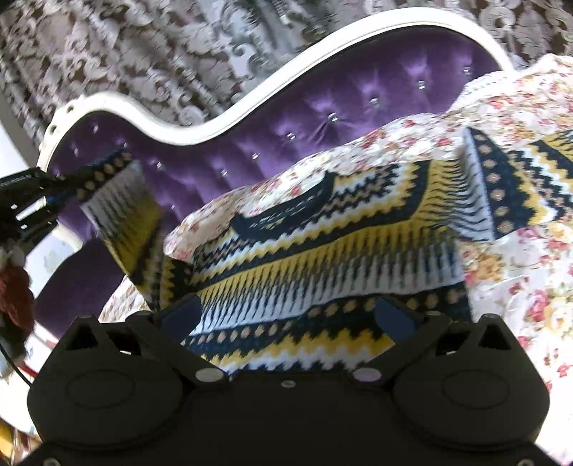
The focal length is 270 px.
What is the distance between the camera and point x=323, y=103? Answer in inches. Number only.
16.9

Quick one: depth of point x=499, y=196? Answer in inches. Number only.
6.6

Which object has the greater depth, point x=354, y=163 or point x=436, y=255?
point x=354, y=163

